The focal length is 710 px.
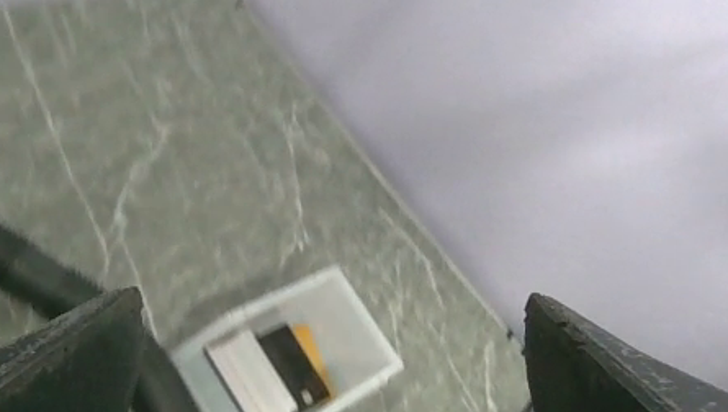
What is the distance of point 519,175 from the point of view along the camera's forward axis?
90.0cm

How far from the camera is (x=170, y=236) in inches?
27.73

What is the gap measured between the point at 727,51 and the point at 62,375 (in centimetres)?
76.9

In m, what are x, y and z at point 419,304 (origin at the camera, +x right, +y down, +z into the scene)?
(0.068, 0.121, 0.861)

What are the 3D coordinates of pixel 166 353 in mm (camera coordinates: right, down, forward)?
(-167, 125, 593)

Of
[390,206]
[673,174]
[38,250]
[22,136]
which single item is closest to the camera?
[38,250]

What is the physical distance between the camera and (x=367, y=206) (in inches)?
35.89

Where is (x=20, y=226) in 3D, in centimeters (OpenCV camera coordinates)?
(-30.2, 1.8, 61.7)

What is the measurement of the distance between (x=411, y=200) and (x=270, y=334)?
40.7 cm

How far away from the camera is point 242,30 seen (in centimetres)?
97.2

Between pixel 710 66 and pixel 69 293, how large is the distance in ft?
2.17

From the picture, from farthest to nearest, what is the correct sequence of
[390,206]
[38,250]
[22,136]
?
1. [390,206]
2. [22,136]
3. [38,250]

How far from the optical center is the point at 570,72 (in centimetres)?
82.2

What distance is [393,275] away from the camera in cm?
86.6

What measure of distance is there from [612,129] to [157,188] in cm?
51.1

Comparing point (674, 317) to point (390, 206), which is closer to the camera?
point (674, 317)

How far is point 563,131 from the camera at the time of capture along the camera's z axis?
84.9 cm

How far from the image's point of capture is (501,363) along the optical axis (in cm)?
88.9

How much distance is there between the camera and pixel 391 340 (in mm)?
800

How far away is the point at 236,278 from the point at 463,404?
30.2 cm

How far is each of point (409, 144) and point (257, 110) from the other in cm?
21.8

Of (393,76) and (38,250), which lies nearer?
(38,250)

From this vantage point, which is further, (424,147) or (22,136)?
(424,147)
